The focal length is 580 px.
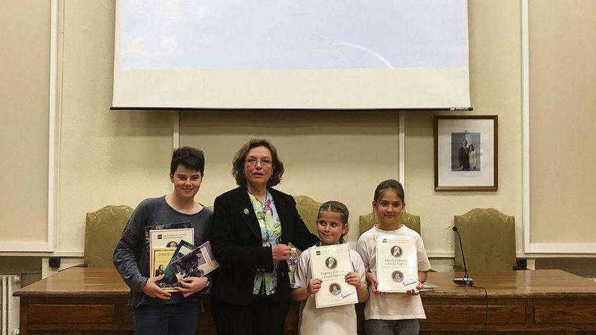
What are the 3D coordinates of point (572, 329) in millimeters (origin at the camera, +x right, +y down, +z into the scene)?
(1639, 966, 3434)

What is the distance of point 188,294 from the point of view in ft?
9.29

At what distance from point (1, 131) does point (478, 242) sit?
454cm

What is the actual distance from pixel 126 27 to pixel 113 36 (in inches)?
11.0

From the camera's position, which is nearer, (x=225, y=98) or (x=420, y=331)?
(x=420, y=331)

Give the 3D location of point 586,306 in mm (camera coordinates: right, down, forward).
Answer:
(1717, 827, 3428)

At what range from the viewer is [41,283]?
3.52 meters

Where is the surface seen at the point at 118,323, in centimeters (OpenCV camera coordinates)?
(-104, 90, 334)

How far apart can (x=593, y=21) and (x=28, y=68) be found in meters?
5.33

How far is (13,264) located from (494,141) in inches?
186

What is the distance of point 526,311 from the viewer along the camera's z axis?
11.2ft

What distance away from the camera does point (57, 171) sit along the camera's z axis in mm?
5398

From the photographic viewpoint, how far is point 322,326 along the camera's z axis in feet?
9.82

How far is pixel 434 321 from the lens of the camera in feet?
11.1

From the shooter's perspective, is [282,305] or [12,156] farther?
[12,156]

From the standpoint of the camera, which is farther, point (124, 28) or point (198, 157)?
point (124, 28)

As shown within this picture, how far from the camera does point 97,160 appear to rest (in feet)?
17.8

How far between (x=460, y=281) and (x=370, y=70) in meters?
2.26

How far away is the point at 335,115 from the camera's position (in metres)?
5.44

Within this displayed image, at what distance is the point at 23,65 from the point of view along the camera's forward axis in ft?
17.7

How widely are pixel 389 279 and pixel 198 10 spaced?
3267mm
